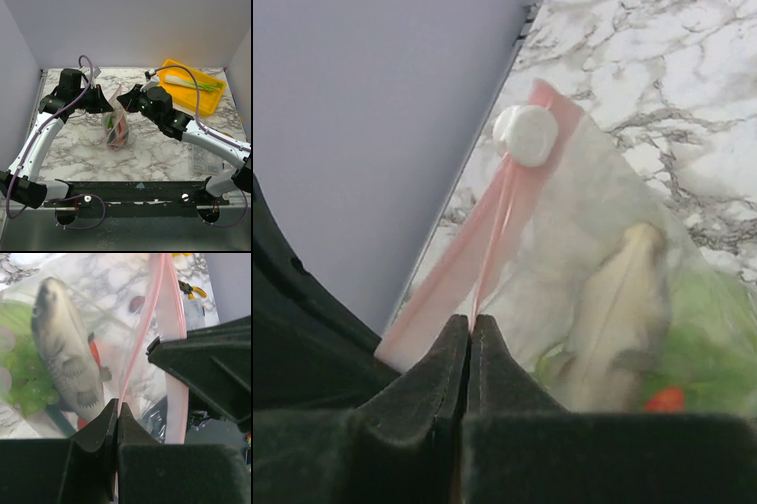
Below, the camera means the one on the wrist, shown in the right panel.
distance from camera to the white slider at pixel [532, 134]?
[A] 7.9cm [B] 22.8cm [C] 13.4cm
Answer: [C]
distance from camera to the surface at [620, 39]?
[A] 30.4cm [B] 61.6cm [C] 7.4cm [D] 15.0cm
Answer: [B]
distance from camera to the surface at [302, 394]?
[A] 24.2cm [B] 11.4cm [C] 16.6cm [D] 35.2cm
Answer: [C]
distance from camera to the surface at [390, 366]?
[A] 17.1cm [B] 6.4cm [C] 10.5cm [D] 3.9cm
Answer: [A]
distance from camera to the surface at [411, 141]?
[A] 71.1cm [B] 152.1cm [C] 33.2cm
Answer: [A]
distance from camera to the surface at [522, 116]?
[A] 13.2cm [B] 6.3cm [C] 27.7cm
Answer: [A]
